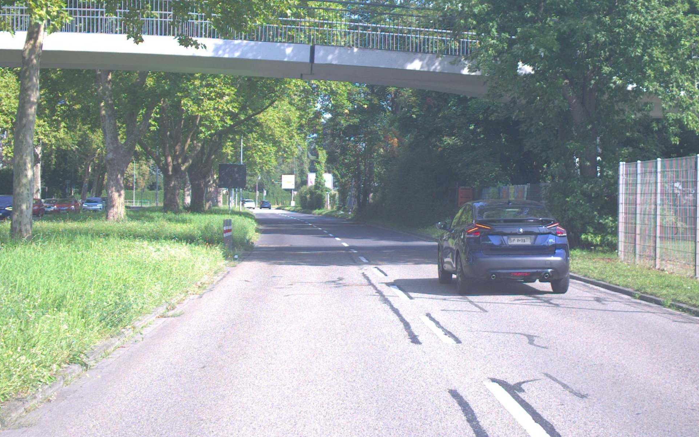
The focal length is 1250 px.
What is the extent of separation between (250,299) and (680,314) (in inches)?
261

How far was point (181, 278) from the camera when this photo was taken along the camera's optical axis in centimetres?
1979

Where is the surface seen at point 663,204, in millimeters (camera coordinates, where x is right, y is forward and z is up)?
(5998, 23881, 260)

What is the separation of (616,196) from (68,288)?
60.4 feet

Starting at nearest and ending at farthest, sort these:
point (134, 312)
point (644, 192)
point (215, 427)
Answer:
point (215, 427)
point (134, 312)
point (644, 192)

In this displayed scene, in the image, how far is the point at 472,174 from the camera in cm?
5122

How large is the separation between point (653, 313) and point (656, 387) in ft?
22.1

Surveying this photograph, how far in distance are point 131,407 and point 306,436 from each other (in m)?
1.74

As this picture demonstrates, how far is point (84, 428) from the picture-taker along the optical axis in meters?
8.49

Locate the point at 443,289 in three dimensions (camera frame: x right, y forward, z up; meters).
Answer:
(1.64, 21.81, -1.22)

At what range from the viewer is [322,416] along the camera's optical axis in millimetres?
9033

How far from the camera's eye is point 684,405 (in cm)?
953

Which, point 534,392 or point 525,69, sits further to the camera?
point 525,69

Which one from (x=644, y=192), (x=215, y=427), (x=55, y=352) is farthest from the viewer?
(x=644, y=192)

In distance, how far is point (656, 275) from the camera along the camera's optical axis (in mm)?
22038

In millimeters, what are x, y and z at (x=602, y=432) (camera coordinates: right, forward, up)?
(1674, 8297, -1412)

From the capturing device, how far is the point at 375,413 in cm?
914

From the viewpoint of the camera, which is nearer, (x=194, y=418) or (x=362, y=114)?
(x=194, y=418)

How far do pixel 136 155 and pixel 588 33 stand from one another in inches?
1024

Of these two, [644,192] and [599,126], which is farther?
[599,126]

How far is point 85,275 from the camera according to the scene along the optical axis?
51.4 ft

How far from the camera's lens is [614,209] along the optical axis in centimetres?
2953

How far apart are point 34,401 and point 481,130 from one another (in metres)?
42.9
